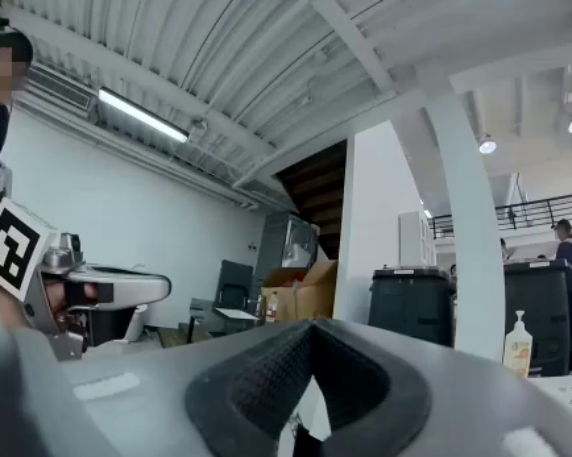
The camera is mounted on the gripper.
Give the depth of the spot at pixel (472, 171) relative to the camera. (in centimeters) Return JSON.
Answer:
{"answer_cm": 73.8}
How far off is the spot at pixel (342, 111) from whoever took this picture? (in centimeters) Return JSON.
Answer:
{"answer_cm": 174.6}
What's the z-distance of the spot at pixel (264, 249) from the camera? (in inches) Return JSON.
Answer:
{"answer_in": 98.3}
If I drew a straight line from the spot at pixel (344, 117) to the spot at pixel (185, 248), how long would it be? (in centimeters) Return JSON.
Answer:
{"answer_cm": 312.7}
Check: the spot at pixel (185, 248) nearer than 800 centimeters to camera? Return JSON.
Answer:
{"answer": true}
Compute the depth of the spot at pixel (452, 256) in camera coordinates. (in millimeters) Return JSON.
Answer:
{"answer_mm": 4716}
